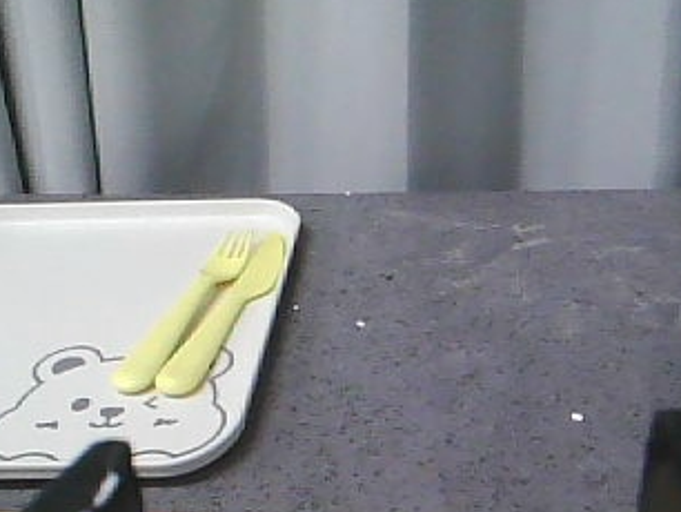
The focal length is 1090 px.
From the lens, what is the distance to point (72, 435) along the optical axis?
0.52 metres

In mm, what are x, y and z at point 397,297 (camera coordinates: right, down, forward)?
(32, 23, 617)

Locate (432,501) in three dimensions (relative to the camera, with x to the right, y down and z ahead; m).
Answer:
(0.039, 0.104, 0.469)

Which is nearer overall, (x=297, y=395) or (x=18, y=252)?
(x=297, y=395)

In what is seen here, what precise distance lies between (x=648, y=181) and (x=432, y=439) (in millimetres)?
315

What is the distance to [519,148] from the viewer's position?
749 millimetres

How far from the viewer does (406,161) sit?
29.54 inches

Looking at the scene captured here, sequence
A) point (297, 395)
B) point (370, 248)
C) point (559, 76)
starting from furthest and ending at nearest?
point (559, 76) > point (370, 248) > point (297, 395)

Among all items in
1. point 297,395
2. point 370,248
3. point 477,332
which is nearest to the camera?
point 297,395

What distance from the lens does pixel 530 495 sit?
18.45 inches

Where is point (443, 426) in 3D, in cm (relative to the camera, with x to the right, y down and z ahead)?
(4.8, 7.9, 51.4)

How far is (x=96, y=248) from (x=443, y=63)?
0.836ft

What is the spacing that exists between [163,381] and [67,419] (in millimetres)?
48

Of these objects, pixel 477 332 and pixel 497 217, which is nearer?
pixel 477 332

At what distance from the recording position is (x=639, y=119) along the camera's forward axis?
0.72m

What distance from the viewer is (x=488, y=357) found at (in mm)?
561

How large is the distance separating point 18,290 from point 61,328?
57 mm

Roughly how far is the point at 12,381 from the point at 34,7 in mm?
271

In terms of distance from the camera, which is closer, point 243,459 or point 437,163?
point 243,459

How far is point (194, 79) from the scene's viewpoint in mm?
763

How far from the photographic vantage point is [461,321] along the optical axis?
1.942ft

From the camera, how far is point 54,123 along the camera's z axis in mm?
757

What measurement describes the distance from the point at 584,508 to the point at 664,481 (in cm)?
37.2
